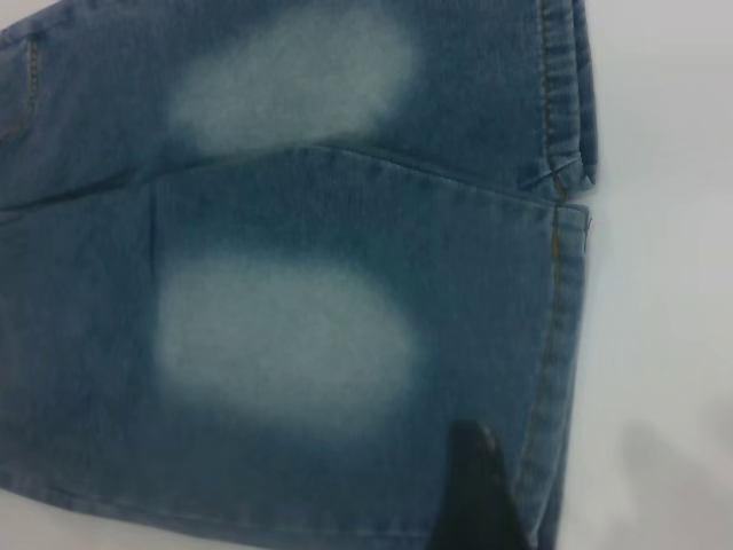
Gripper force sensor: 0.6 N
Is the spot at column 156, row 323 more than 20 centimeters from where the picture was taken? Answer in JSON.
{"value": true}
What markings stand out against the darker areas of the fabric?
There are two pale, faded patches with soft edges.
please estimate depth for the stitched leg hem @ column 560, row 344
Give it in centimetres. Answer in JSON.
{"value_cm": 35.8}
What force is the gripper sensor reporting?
The gripper sensor reports 0.6 N.
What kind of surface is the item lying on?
It is lying on a plain, whitish surface.
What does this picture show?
A blue denim garment with faded patches lies spread out on a pale surface, with a dark, blurry shape at the bottom edge of the view.
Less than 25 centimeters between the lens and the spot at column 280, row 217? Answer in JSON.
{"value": false}
